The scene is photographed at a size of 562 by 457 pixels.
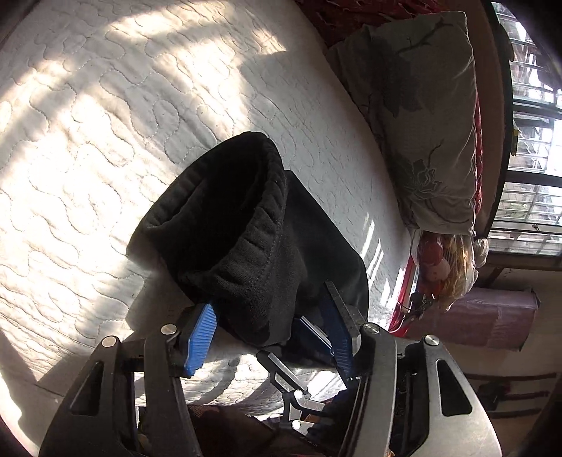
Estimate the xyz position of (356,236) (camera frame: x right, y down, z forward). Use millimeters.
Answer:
(128, 9, 305)

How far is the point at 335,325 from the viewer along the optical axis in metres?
0.092

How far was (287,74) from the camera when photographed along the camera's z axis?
189 millimetres

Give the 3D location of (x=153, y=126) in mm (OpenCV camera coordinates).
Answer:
(-70, -62, 104)

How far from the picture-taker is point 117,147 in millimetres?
90

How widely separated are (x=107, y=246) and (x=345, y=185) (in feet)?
0.904

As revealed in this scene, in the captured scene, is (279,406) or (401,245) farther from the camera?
(401,245)

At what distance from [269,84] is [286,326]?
221 mm

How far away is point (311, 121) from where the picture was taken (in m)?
0.220

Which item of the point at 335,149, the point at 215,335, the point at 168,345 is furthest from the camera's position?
the point at 335,149

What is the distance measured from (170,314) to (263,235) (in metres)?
0.084

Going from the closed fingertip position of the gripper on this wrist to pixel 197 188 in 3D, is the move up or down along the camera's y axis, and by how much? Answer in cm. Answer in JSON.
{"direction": "up", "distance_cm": 6.0}

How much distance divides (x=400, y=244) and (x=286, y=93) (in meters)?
0.578

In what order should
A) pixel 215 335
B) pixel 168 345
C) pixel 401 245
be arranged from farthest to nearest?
pixel 401 245 → pixel 215 335 → pixel 168 345

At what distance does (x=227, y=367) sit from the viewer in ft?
0.534

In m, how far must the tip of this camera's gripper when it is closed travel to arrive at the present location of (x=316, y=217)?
0.092

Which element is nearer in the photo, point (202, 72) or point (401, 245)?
point (202, 72)

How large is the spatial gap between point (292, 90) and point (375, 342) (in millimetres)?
230

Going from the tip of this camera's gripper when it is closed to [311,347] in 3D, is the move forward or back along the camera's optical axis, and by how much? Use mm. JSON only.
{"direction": "forward", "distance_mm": 65}

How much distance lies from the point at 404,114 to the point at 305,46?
224mm

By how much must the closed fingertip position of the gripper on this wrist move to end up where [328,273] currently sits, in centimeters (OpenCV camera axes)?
(6.1, 1.1, 8.7)

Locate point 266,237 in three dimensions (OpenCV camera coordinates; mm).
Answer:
(-2, 4, 105)

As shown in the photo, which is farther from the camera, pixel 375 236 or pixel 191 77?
pixel 375 236

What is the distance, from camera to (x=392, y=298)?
1.840 feet

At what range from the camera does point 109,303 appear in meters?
0.096

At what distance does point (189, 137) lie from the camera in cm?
12.4

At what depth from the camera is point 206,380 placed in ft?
0.493
